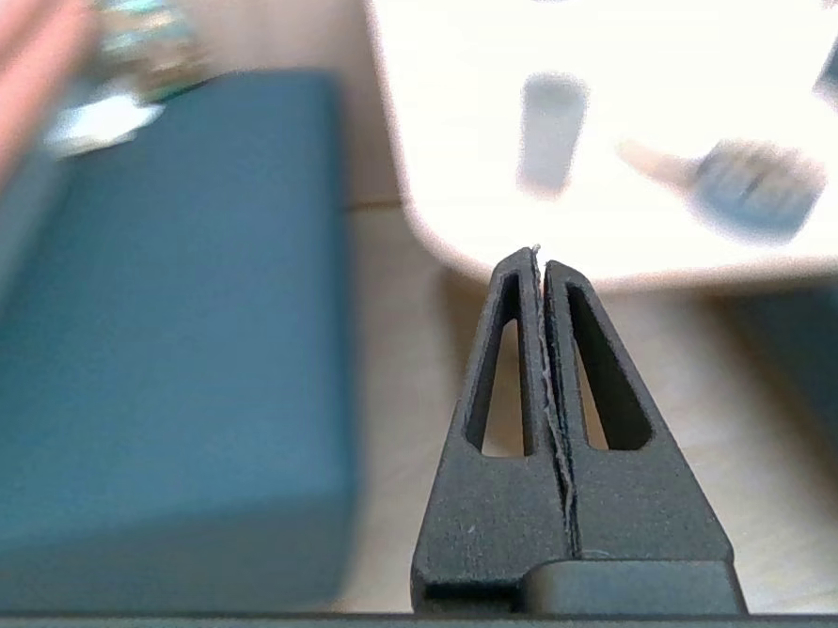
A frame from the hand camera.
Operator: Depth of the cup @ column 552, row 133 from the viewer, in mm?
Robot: About 608 mm
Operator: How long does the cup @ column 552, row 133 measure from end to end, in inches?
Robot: About 4.7 in
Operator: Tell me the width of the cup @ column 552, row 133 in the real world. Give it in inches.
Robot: About 2.3 in
